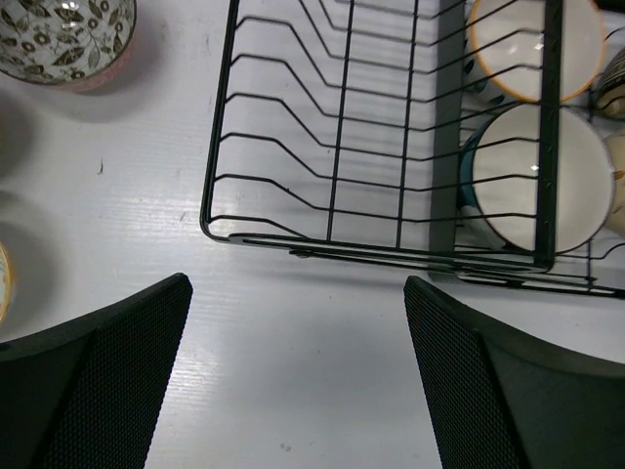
jaw tips to the leaf-patterned bowl located at (68, 44) forward along the gripper's axis = 0.244 meters
the leaf-patterned bowl located at (68, 44) lateral offset from the gripper axis = left 0.202 meters
